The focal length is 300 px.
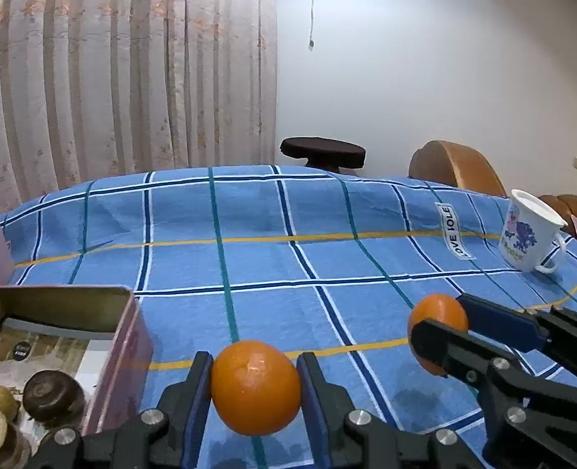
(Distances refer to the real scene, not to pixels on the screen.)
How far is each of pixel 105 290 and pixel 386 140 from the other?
2.635 meters

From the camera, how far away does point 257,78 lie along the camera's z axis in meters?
2.041

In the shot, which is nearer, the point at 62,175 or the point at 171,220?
the point at 171,220

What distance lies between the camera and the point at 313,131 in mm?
2512

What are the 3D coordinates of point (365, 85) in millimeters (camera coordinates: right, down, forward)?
(684, -1293, 2272)

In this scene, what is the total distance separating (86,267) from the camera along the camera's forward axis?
251 millimetres

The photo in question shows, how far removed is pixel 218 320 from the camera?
0.209m

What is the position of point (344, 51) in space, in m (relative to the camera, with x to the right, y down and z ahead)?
(0.516, -1.579, 2.171)

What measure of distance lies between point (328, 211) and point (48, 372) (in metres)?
0.314

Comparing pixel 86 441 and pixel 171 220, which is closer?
pixel 86 441

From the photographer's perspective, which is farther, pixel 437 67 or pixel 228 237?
pixel 437 67

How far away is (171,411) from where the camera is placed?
7.1 centimetres

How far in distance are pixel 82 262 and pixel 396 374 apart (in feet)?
1.023

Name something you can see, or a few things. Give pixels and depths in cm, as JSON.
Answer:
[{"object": "tin", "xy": [57, 299], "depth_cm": 15.8}]

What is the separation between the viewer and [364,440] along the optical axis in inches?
2.43

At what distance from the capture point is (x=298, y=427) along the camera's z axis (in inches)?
5.41

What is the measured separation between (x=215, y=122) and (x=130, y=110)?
68.1cm

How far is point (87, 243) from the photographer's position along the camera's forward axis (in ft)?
0.919
